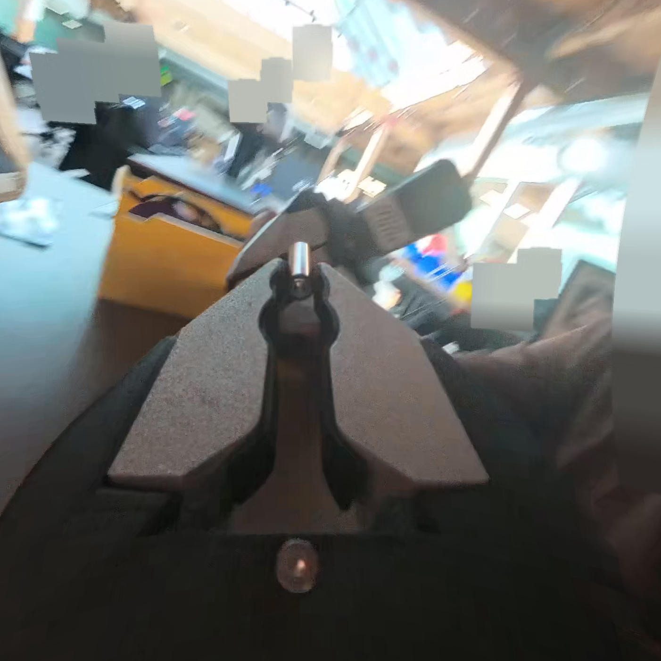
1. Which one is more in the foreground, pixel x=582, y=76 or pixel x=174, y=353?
pixel x=174, y=353
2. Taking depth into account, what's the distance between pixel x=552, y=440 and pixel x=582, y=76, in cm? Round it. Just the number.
510
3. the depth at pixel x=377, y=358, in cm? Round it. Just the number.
9
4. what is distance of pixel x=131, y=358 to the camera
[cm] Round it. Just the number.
31
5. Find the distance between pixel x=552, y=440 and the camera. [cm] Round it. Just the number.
44
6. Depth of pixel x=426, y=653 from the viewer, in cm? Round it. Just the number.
5
